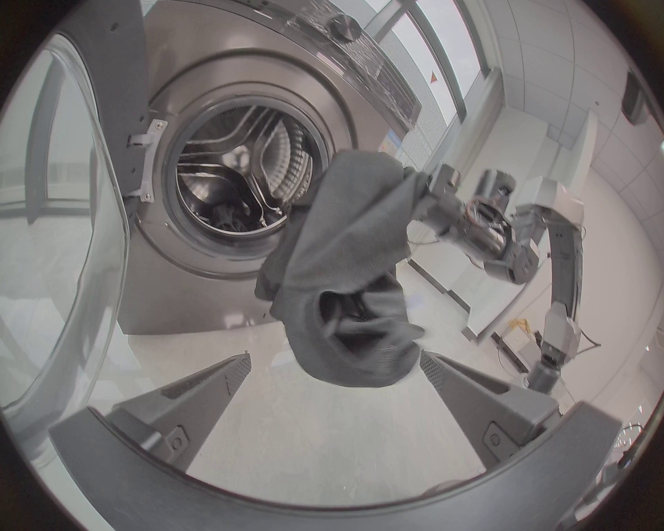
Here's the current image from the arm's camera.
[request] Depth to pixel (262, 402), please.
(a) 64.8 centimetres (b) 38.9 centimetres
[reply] b
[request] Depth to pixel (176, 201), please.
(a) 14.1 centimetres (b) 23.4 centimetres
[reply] b
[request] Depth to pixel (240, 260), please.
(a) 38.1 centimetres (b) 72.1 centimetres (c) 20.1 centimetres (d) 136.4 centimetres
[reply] a
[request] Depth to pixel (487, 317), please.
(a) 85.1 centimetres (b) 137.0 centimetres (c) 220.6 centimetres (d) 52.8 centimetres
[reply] b
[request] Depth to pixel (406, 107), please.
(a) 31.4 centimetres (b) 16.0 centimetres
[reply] a
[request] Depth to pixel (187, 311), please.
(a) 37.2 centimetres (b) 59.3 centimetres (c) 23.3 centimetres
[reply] a
